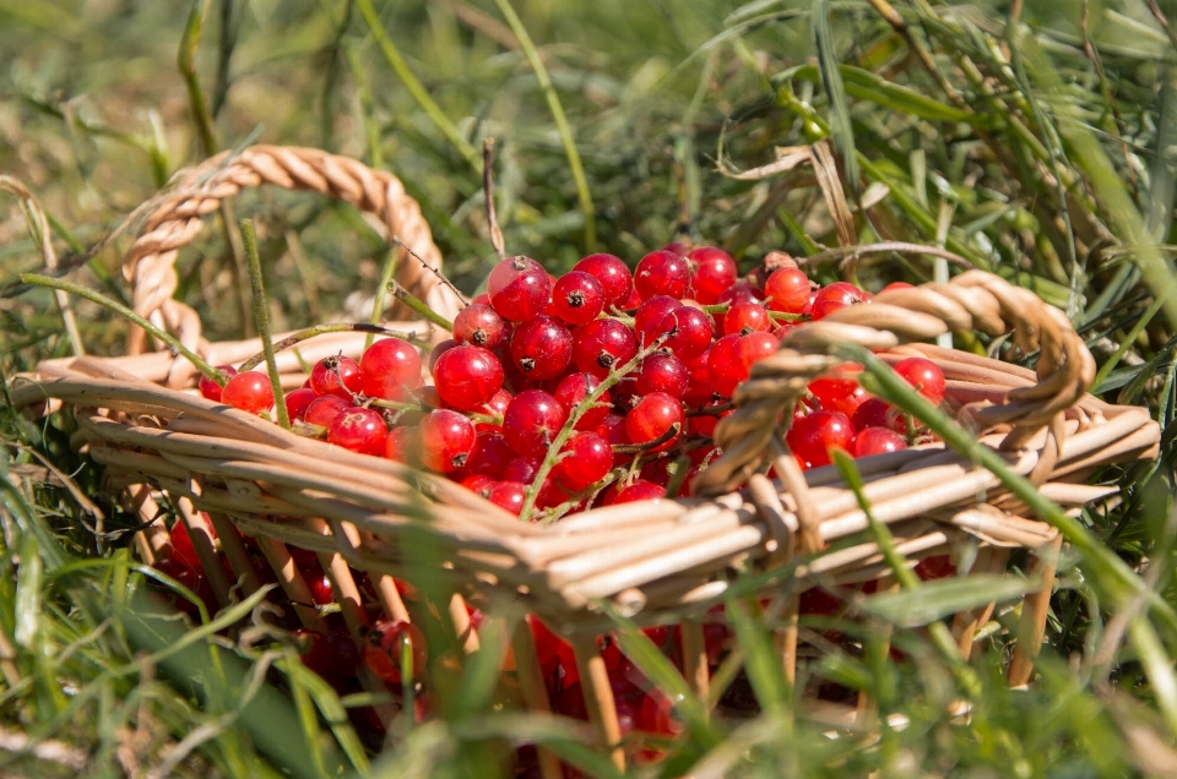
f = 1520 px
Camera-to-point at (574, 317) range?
about 23 centimeters
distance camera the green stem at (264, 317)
about 21 centimeters
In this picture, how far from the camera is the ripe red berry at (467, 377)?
about 22 centimeters
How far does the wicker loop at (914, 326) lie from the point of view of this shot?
about 19 centimeters
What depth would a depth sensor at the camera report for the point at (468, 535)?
about 18 centimeters
